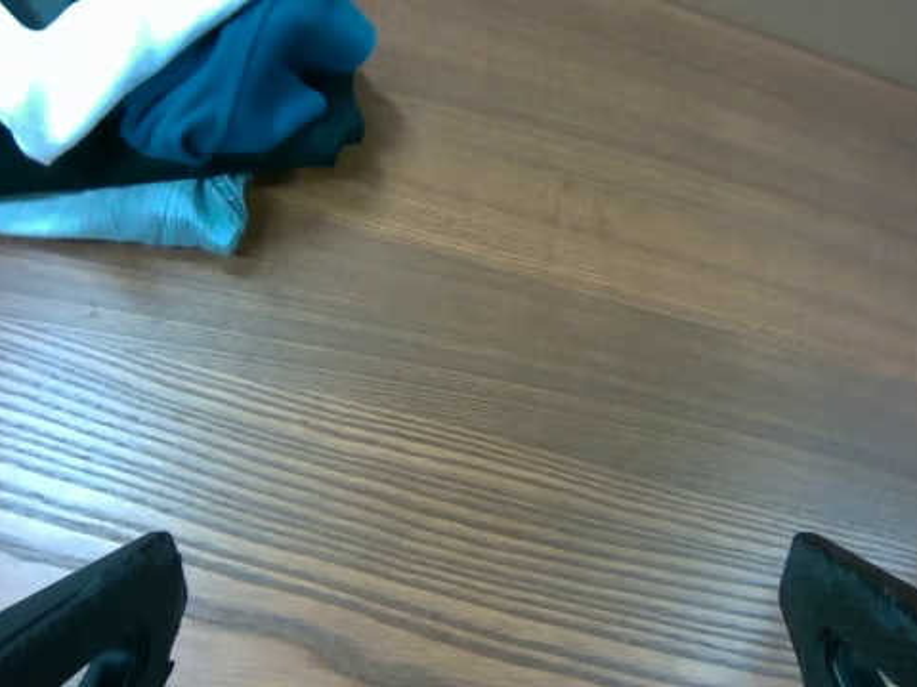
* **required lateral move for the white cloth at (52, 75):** left
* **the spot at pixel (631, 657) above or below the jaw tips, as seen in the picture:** below
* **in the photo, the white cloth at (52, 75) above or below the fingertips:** above
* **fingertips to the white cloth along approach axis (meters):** 0.23
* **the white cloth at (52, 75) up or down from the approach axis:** up
